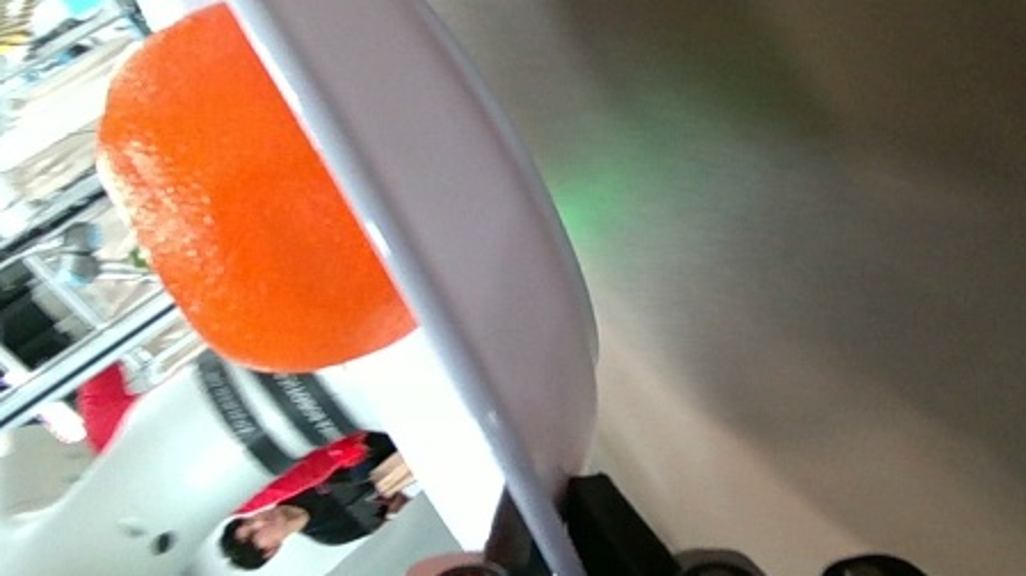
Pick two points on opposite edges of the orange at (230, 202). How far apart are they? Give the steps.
Physical size ~ 6.3 cm
Endpoints: (139, 48), (326, 365)
Size in pixels = sqrt((326 - 139)**2 + (365 - 48)**2) = 368 px
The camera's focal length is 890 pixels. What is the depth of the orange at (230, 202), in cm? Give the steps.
Depth = focal length * physical size / size in pixels = 890 * 6.3 / 368 = 15.2 cm
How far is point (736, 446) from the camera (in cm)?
26.4
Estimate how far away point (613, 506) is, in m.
0.141
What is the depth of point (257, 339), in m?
0.151
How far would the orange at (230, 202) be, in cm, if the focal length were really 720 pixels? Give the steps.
Depth = focal length * physical size / size in pixels = 720 * 6.3 / 368 = 12.3 cm
